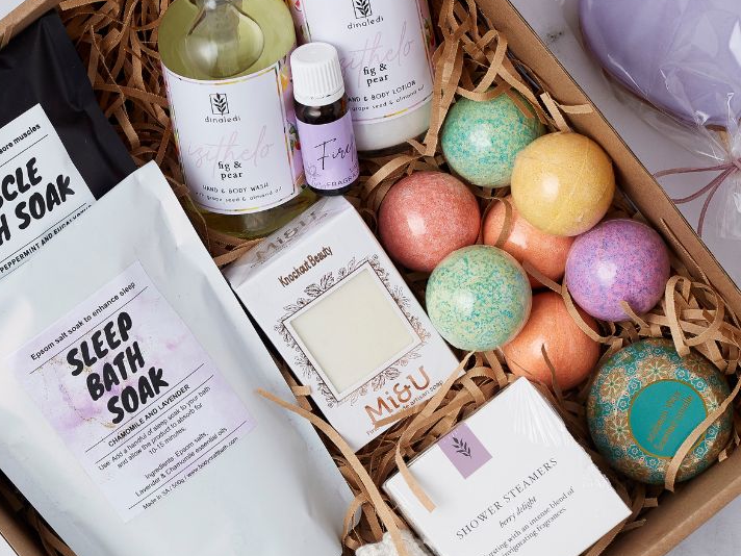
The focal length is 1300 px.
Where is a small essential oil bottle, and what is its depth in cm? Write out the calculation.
Location: (324, 120)
Edge pixels: (311, 43), (335, 195)
Size in the image = sqrt((335 - 311)^2 + (195 - 43)^2) = 154 px
Real size ≈ 6.6 cm
Distance from the camera = focal length * real size / size in the image = 1300 * 6.6 / 154 = 55.7 cm
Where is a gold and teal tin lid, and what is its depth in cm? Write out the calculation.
Location: (657, 410)
Edge pixels: (590, 387), (730, 435)
Size in the image = sqrt((730 - 590)^2 + (435 - 387)^2) = 148 px
Real size ≈ 6.5 cm
Distance from the camera = focal length * real size / size in the image = 1300 * 6.5 / 148 = 57.1 cm
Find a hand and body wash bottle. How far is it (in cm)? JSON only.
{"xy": [230, 66], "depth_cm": 55.9}
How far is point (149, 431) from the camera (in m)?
0.567
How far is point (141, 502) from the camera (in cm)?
57.0
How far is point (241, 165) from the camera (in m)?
0.569
